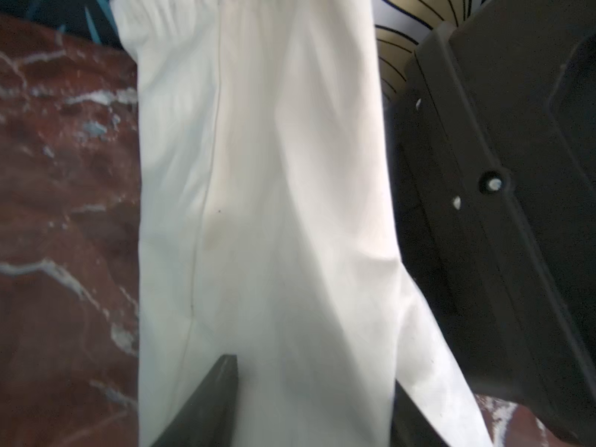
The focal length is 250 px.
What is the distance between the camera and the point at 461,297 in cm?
13.1

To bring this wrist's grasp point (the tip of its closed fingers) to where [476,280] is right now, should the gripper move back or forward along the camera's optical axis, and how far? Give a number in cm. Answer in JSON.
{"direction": "forward", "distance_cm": 2.8}

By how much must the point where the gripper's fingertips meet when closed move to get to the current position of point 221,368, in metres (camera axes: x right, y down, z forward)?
(-0.025, -0.005, -0.013)

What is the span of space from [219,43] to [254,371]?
0.438 ft

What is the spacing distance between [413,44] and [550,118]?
0.443ft

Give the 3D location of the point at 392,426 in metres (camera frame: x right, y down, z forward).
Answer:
(0.023, 0.047, 0.062)

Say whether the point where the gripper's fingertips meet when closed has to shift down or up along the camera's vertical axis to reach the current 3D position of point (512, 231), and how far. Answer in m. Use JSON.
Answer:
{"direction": "up", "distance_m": 0.047}

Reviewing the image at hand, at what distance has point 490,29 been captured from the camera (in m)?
0.124

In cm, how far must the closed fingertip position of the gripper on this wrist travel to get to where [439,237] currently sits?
10.2

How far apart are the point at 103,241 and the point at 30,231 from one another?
0.098ft

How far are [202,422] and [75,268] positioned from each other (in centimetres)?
11.1

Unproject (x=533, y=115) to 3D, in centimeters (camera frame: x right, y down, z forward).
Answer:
(10.2, -4.4, 10.9)

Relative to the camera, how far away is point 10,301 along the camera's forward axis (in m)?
0.112

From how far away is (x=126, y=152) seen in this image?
15.4cm

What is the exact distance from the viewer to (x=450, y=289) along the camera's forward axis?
5.35 inches

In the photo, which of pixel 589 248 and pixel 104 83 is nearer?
pixel 589 248

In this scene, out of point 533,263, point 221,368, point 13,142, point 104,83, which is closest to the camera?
point 221,368

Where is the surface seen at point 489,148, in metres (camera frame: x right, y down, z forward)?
(0.092, -0.034, 0.120)

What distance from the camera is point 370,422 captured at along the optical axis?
6.6 centimetres

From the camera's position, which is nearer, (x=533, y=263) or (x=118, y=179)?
(x=533, y=263)

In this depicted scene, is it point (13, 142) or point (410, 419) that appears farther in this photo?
point (13, 142)

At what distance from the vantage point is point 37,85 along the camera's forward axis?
14.5cm

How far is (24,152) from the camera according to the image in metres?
0.132

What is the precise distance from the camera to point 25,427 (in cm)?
10.2

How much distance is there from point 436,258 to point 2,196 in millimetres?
228

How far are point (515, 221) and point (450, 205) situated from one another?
0.098 feet

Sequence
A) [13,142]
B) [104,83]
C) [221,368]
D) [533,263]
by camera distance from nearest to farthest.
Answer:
[221,368] → [533,263] → [13,142] → [104,83]
